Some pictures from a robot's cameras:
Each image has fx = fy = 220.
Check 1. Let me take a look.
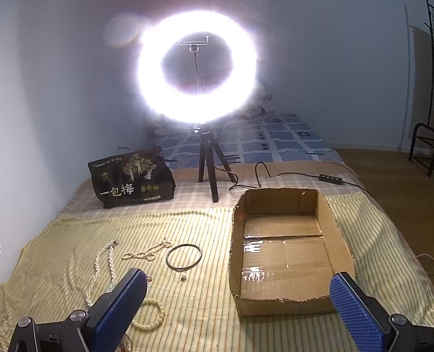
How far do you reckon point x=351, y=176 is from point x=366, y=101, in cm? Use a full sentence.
The distance separating point x=351, y=176 and point x=366, y=101 is roughly 144.9 cm.
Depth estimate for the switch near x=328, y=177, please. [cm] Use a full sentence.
In camera coordinates, the switch near x=328, y=177 has a depth of 58.8 cm.
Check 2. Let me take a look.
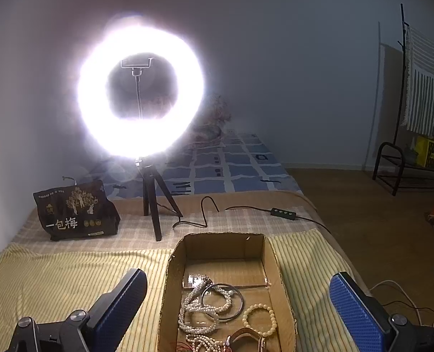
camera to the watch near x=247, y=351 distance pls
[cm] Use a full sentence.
The distance between the lens and the watch near x=247, y=351 is 23.9 cm.
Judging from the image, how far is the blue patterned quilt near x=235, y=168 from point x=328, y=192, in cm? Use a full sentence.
Measured point to point, the blue patterned quilt near x=235, y=168 and point x=328, y=192 are 85.9 cm apart.
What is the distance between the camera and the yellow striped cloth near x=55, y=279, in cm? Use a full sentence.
In camera coordinates, the yellow striped cloth near x=55, y=279 has a depth of 36.2 cm.
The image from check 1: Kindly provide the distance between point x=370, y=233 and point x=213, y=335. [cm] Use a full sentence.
Taking depth into account, point x=370, y=233 and point x=213, y=335 are 36.4 cm apart.
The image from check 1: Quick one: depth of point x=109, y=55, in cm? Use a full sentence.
Measured from the camera, point x=109, y=55 is 91.9 cm away.
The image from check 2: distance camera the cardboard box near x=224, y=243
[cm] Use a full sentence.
From where the picture was taken, the cardboard box near x=224, y=243 is about 42.1 cm away.
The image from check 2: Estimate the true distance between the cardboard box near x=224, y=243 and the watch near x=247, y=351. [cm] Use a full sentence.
Measured point to point, the cardboard box near x=224, y=243 and the watch near x=247, y=351 are 21.7 cm apart.
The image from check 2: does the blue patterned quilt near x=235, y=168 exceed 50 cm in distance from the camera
Yes.
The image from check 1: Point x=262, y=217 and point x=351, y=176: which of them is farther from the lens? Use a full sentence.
Of the two, point x=262, y=217 and point x=351, y=176, the farther is point x=351, y=176.
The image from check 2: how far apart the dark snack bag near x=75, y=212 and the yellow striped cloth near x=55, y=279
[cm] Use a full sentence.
The real-world distance between the dark snack bag near x=75, y=212 and the yellow striped cloth near x=55, y=279 is approximately 18.5 cm.
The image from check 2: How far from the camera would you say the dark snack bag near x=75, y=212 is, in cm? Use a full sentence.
Along the camera's viewing axis, the dark snack bag near x=75, y=212 is 49.2 cm out.
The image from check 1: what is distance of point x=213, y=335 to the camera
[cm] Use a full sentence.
Point x=213, y=335 lies at roughly 24.7 cm from the camera.
